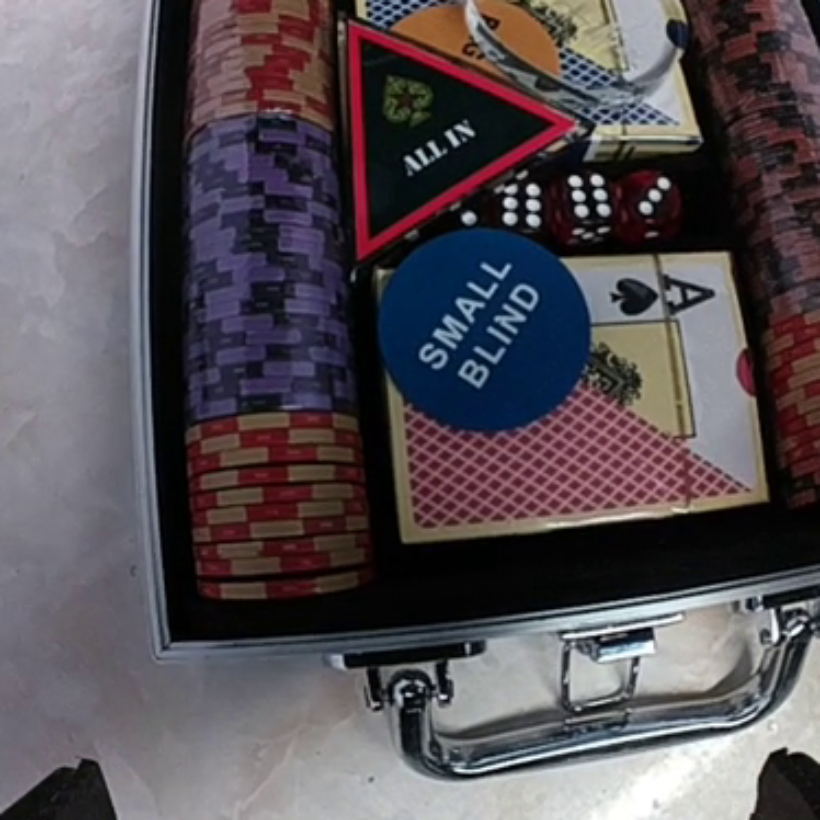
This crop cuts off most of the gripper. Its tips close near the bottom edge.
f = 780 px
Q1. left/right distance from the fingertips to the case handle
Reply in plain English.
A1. Just about 0.044 meters right.

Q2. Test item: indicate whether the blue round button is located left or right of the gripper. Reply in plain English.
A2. The blue round button? right.

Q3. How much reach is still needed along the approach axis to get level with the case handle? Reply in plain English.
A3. 0.070 meters along the approach axis.

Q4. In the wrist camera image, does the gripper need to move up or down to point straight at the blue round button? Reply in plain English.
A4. Should be up.

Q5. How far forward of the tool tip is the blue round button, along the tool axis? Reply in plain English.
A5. 0.106 meters ahead.

